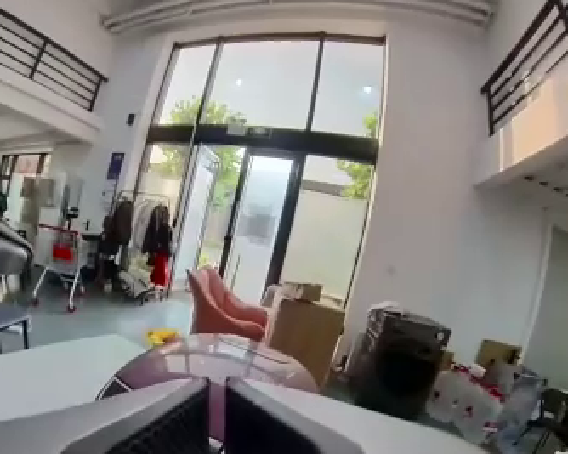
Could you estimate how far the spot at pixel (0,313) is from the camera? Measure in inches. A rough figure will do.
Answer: That's 35 inches.
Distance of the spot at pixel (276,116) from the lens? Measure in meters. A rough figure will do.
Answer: Around 3.70 meters.
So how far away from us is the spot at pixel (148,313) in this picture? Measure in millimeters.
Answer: 2792 millimeters.
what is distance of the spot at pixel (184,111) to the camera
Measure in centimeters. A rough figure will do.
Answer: 393 centimeters.
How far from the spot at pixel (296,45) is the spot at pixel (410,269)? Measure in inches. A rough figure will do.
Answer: 144 inches or so.
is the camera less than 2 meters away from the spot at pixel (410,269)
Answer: no
